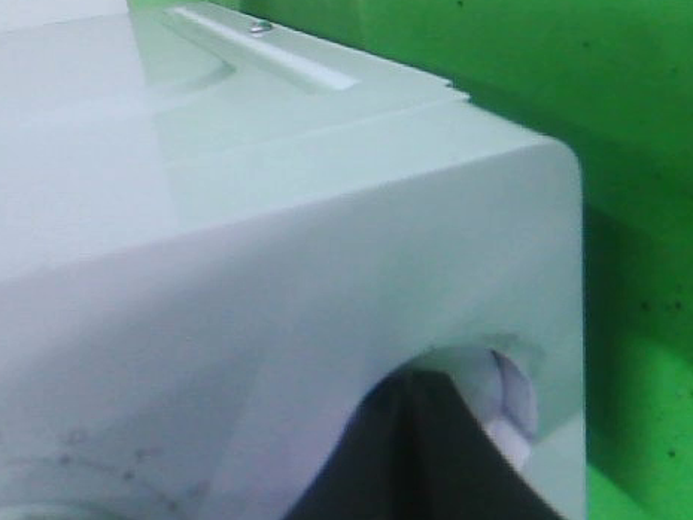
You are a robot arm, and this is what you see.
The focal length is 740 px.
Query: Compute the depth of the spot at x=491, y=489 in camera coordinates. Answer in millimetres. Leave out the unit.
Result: 85
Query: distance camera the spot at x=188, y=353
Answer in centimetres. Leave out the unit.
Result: 9.7
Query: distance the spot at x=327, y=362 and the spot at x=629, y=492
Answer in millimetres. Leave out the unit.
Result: 78
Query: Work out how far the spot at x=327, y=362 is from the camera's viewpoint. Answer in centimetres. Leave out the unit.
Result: 10.4
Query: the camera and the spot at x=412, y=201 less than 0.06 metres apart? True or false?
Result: False
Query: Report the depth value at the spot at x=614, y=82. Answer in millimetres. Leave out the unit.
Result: 122
